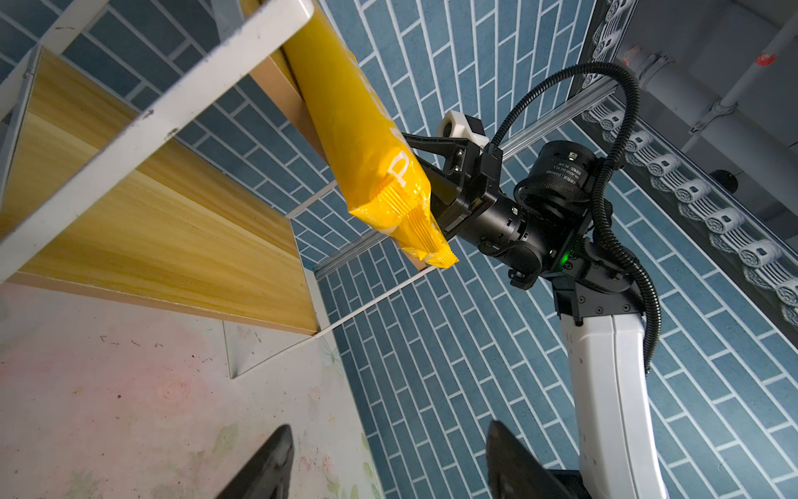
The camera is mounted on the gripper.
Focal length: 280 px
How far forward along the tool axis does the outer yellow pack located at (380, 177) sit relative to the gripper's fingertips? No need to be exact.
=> To be level with the outer yellow pack located at (380, 177), the gripper must still advance 0.06 metres.
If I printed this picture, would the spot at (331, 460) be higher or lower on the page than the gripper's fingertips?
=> In the picture, the spot at (331, 460) appears lower than the gripper's fingertips.
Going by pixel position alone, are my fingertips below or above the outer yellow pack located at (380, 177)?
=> The fingertips appear below the outer yellow pack located at (380, 177) in the shot.
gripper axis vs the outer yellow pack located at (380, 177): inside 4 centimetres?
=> No
